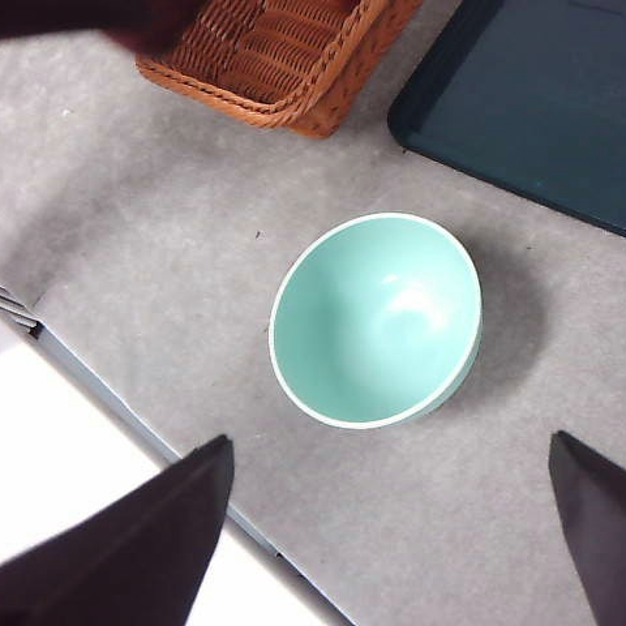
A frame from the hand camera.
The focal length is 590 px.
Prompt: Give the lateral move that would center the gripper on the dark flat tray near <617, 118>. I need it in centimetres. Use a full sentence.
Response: Measured left/right from the fingertips, the dark flat tray near <617, 118> sits 13.4 centimetres right.

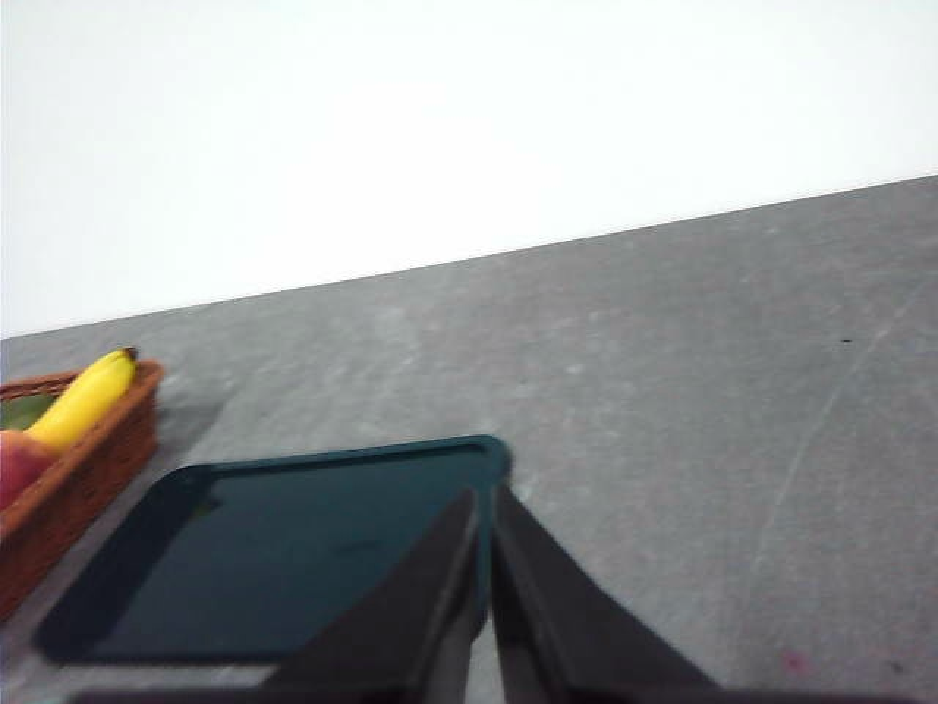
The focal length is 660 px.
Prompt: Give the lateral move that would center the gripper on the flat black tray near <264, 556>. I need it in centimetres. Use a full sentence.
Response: Measured left/right from the fingertips, the flat black tray near <264, 556> sits 12.9 centimetres left.

